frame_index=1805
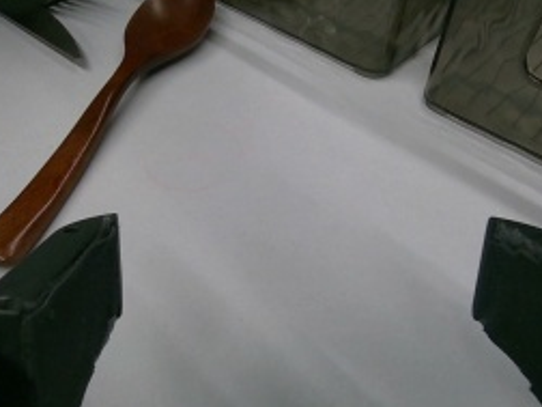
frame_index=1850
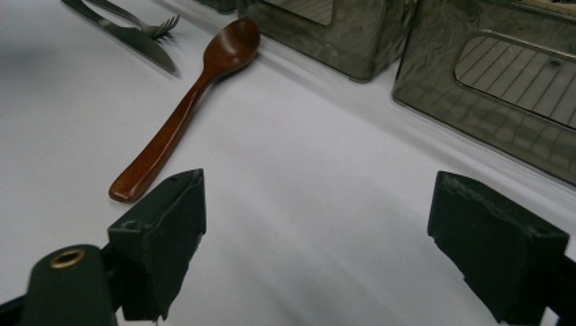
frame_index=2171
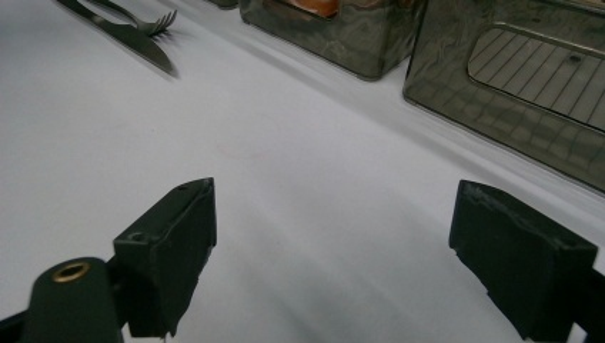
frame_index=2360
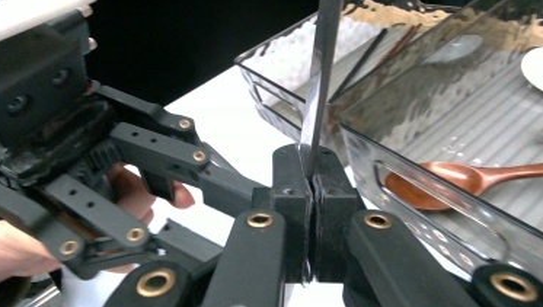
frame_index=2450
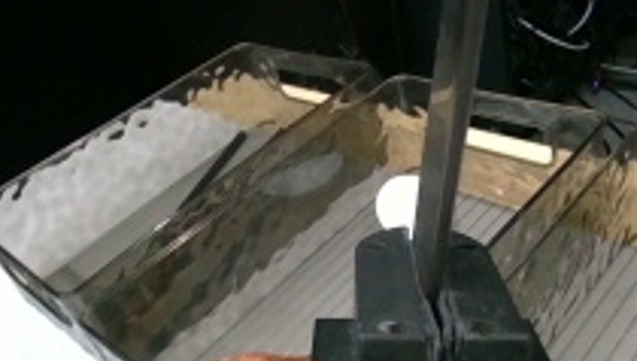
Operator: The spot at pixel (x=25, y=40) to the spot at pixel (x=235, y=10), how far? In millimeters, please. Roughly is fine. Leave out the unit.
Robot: 427
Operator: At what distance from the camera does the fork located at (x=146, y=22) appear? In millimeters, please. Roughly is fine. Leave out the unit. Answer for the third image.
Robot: 283
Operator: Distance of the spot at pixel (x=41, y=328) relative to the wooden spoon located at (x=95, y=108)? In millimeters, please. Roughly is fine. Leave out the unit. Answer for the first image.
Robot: 146
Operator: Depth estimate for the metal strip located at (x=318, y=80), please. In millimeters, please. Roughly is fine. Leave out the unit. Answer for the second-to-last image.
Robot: 80
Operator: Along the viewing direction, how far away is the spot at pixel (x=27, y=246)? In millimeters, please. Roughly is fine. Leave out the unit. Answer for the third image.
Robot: 140
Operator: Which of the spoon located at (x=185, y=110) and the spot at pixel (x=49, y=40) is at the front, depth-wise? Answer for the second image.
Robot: spoon located at (x=185, y=110)
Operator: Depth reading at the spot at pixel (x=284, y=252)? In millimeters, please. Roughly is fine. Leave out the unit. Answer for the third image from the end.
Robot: 135
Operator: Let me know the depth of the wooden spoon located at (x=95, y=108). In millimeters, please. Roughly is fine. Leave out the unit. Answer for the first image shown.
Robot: 189
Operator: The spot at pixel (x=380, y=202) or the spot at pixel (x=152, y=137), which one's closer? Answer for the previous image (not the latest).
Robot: spot at pixel (x=152, y=137)
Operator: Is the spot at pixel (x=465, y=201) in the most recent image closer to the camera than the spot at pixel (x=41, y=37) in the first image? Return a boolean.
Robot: false
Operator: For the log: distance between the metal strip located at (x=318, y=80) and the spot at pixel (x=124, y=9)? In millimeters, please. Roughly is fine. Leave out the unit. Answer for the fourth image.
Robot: 742
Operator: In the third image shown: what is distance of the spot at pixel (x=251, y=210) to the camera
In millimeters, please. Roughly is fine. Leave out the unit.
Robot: 149
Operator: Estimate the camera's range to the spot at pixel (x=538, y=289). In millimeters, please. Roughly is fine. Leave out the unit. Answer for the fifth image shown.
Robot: 304
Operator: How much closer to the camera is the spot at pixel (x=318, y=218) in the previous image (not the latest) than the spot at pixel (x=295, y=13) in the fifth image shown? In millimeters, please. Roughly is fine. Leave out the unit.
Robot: 1384
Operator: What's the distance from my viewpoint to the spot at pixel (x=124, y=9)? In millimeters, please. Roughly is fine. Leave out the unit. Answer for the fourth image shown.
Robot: 674
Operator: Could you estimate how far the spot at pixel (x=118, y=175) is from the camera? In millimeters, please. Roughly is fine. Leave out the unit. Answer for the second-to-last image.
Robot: 192
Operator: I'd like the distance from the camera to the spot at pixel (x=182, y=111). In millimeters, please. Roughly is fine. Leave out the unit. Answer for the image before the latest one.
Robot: 466
